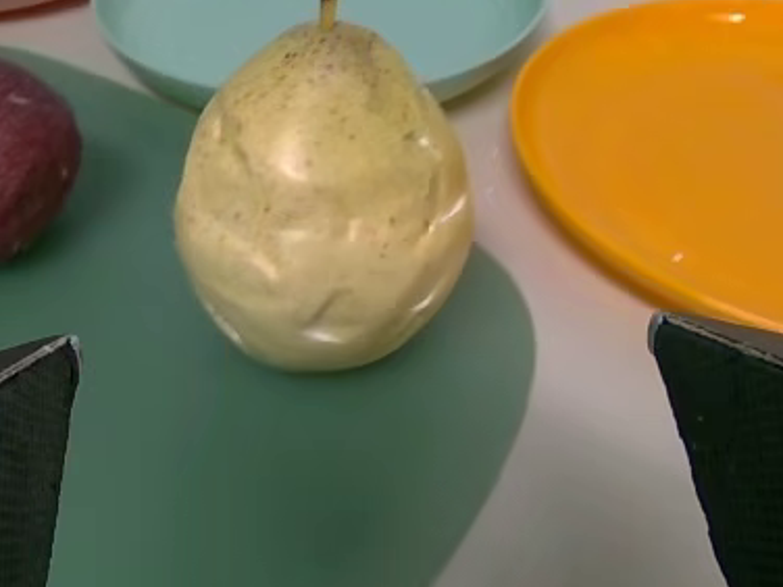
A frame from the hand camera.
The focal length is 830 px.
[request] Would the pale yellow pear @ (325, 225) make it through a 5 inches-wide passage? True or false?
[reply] True
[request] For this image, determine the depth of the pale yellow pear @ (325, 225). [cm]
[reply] Looks like 17.4 centimeters.
